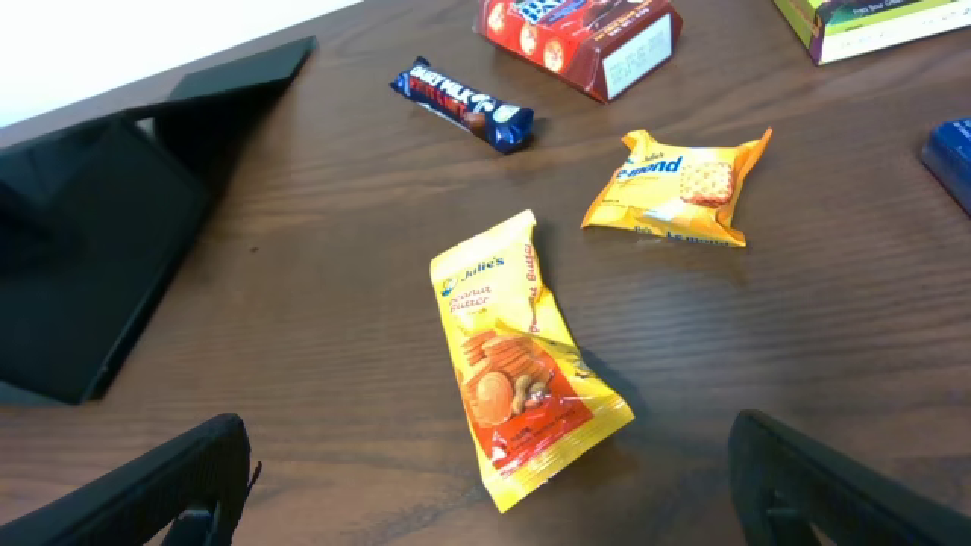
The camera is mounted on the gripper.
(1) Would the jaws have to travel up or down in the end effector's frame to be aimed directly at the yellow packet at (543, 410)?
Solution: Down.
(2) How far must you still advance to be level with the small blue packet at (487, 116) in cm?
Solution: 25.4 centimetres.
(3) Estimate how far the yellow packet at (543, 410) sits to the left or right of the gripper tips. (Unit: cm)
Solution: Right by 2.4 centimetres.
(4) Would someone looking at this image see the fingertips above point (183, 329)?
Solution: No.
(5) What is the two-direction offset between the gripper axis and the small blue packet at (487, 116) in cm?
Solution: Right by 0.3 centimetres, then up by 3.1 centimetres.
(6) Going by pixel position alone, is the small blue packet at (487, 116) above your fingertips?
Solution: Yes.
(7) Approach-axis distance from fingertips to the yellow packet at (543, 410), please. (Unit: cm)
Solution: 8.1 centimetres.
